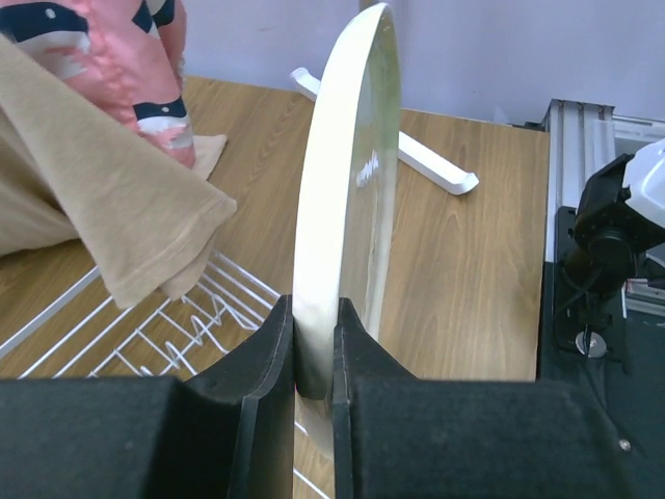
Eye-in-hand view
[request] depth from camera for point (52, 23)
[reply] roughly 0.210 m
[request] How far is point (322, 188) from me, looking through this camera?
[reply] roughly 0.109 m
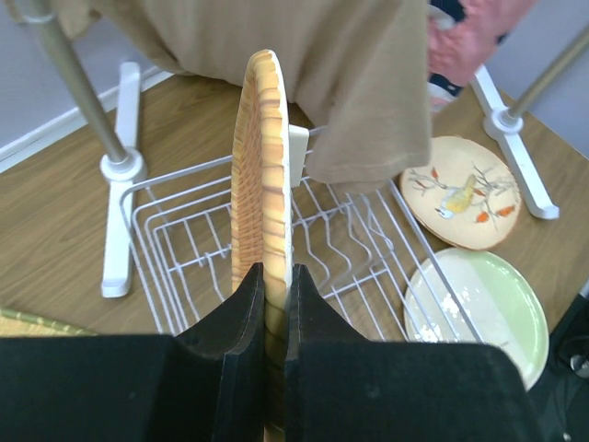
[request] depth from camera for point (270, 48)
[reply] roughly 0.383 m
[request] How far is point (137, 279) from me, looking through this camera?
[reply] roughly 0.473 m
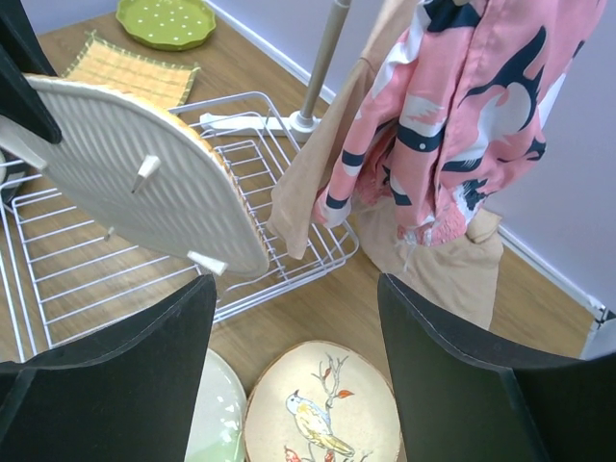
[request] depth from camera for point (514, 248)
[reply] roughly 0.709 m
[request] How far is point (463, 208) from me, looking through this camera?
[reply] roughly 0.348 m
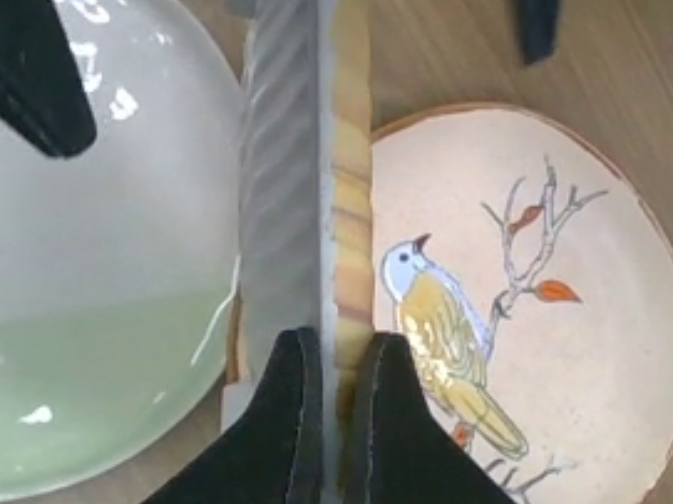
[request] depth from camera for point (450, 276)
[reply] roughly 0.402 m
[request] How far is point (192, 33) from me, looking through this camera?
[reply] roughly 0.378 m
